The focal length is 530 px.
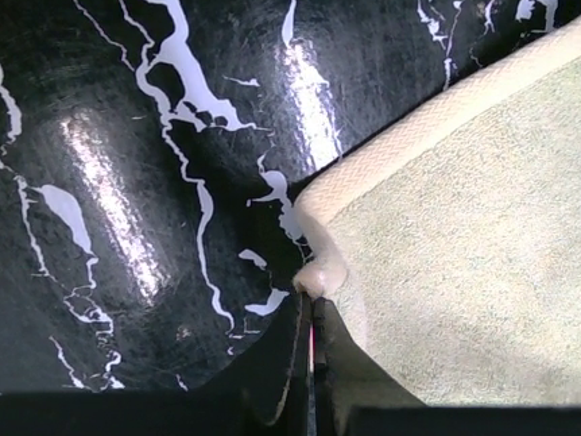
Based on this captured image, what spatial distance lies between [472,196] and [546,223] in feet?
0.123

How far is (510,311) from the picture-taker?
0.220m

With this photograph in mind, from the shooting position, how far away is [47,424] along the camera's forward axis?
0.033m

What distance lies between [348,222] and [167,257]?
66mm

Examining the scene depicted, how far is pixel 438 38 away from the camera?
0.178 m

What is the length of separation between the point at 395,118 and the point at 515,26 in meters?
0.052

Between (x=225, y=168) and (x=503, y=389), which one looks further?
(x=503, y=389)

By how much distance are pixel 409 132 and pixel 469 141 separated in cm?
2.4

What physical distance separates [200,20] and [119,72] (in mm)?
29

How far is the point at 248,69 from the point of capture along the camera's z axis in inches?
6.69

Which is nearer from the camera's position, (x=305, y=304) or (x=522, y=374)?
(x=305, y=304)

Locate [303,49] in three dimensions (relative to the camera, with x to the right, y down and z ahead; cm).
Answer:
(0.4, -5.4, 17.1)

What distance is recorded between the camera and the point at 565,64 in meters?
0.185

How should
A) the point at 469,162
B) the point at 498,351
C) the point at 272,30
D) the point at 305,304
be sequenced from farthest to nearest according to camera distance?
the point at 498,351, the point at 469,162, the point at 272,30, the point at 305,304

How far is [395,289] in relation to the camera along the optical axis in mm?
204

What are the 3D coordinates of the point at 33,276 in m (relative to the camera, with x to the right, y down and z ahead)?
(-0.087, 0.020, 0.182)

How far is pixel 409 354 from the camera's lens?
8.49 inches

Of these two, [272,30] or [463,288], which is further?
[463,288]

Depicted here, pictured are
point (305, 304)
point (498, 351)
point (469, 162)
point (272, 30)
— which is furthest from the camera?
point (498, 351)

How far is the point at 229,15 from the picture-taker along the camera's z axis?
16.3 centimetres

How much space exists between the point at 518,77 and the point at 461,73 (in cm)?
2.0

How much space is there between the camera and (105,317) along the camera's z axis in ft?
0.632

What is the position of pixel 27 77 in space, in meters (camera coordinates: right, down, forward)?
(-0.077, -0.041, 0.159)
